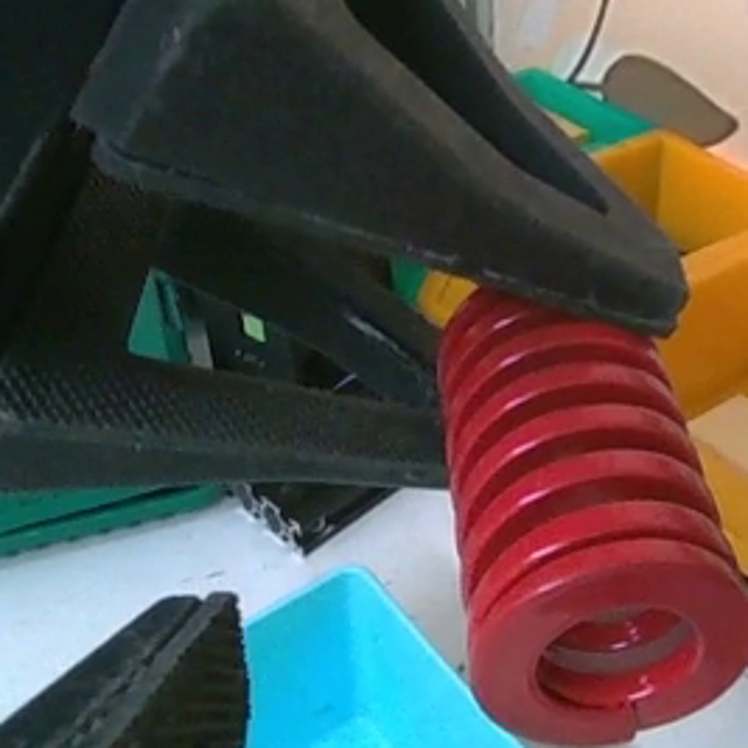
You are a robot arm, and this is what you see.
Before the grasp: does the large red spring fit within a 5 centimetres grip aperture?

Yes.

Let me know the length of the large red spring.

About 4.4 centimetres.

